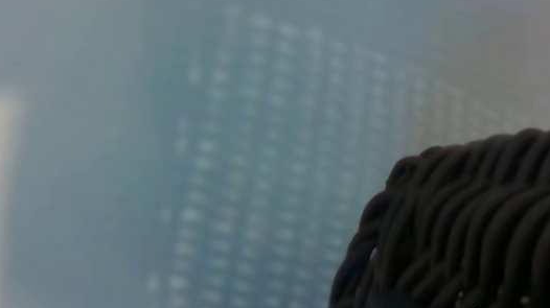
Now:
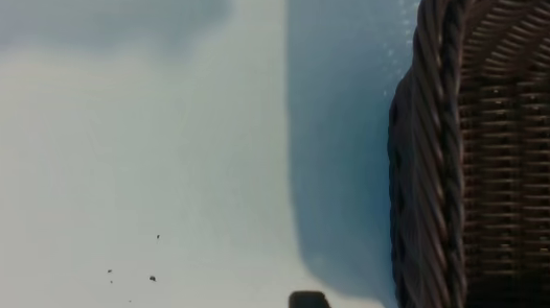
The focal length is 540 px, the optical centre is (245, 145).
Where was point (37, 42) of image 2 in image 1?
out of view
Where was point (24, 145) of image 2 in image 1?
out of view
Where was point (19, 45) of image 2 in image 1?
out of view
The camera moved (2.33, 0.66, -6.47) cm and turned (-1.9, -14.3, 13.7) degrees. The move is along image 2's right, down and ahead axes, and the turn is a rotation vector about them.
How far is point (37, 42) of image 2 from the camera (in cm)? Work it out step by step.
Match in image 1: out of view, so can't triangulate
Estimated depth ≈ 25.2 cm
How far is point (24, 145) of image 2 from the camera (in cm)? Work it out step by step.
Match in image 1: out of view, so can't triangulate
Estimated depth ≈ 25.1 cm
